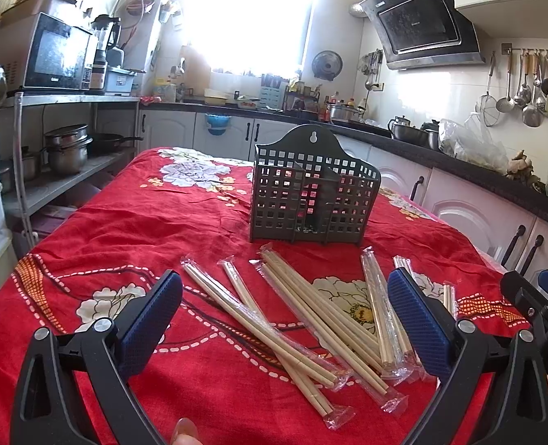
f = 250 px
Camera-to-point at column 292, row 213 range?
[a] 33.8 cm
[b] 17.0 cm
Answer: [a] 33.8 cm
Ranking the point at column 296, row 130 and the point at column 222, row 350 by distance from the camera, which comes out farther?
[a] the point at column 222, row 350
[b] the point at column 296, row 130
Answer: [b] the point at column 296, row 130
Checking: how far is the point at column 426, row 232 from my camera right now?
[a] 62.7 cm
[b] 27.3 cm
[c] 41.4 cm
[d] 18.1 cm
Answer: [c] 41.4 cm
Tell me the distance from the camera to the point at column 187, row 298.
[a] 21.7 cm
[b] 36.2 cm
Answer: [a] 21.7 cm
